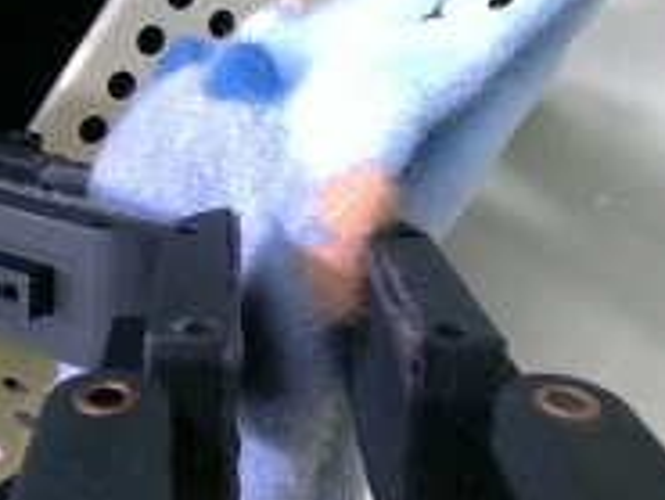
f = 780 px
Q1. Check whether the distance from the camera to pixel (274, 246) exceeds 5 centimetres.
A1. Yes.

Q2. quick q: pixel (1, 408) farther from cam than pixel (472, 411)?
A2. Yes.

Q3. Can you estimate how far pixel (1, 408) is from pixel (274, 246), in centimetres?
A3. 15.4

